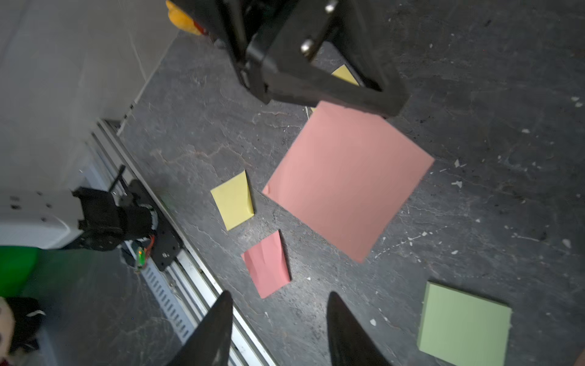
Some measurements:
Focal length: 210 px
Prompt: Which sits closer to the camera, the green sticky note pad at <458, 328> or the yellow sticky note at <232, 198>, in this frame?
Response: the green sticky note pad

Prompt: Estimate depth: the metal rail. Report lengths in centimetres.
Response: 38.1 cm

